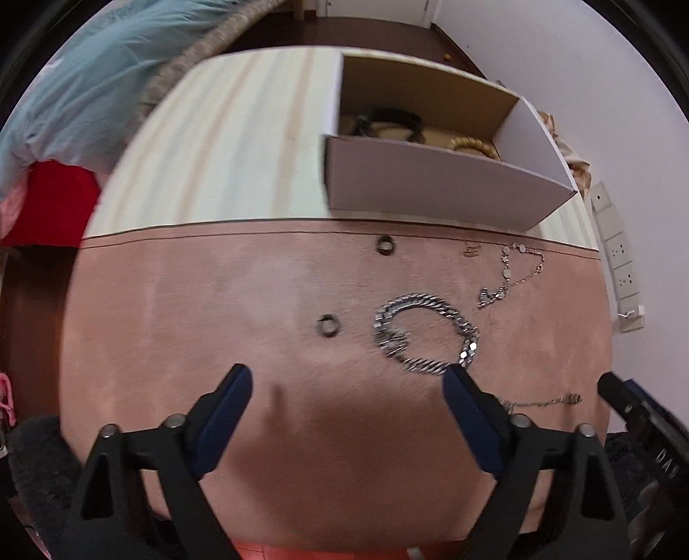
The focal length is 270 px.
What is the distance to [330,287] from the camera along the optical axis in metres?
0.168

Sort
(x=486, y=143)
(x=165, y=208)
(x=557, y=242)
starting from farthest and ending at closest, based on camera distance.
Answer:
(x=486, y=143) > (x=557, y=242) > (x=165, y=208)

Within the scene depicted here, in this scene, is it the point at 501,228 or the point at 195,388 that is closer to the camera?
the point at 195,388

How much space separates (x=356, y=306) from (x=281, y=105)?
0.218 m

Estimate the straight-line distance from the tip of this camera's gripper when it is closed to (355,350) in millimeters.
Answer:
28

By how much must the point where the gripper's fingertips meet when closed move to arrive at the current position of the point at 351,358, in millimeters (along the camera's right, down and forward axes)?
(3, 5, 26)

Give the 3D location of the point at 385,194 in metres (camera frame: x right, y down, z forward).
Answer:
(0.025, -0.063, 0.161)

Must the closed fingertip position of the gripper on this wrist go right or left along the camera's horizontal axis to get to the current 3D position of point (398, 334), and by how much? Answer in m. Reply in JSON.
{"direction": "right", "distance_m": 0.033}

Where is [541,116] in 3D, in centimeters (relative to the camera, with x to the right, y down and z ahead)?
(32.6, -29.3, 27.5)

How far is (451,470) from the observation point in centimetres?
13.9

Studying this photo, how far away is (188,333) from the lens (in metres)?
0.152

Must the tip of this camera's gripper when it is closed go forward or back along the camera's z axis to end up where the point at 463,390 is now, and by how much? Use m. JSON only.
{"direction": "back", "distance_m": 0.041}

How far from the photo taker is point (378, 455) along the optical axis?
14.1 centimetres

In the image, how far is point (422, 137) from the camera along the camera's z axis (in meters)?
0.211

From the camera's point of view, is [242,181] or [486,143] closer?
[242,181]

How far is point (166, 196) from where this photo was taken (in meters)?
0.179

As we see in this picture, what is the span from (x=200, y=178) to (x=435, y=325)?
0.219 meters

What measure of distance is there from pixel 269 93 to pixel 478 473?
0.401 m

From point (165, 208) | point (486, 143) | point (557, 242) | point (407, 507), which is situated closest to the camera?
point (407, 507)

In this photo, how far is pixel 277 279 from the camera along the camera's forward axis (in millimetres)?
167

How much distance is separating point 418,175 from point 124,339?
235mm

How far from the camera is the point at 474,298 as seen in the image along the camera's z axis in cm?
17.3

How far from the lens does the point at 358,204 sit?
175mm

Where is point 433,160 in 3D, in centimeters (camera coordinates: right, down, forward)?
(4.8, -7.2, 12.7)

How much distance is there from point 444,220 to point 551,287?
0.118m

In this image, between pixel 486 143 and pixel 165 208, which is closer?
pixel 165 208

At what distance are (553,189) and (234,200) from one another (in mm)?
234
